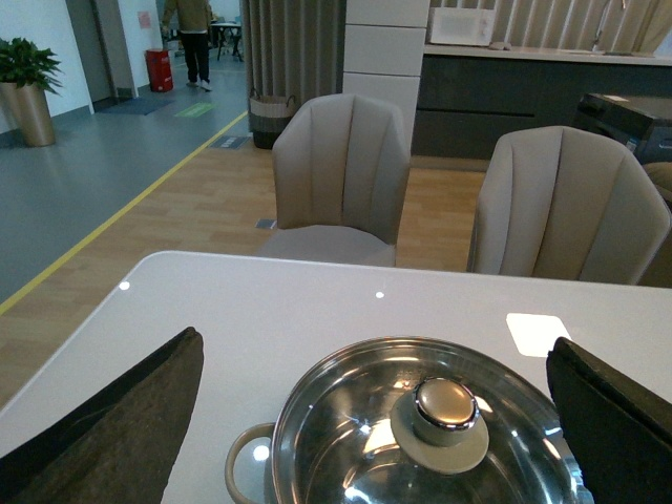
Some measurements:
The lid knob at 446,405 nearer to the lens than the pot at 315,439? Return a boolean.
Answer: true
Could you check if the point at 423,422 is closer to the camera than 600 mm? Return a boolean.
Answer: true
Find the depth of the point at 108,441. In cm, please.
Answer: Its depth is about 6.5 cm.
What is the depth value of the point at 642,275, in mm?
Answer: Depth: 1064 mm.
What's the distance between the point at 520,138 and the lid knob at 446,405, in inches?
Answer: Approximately 41.2 in.
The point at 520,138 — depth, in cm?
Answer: I'd say 113.7 cm.
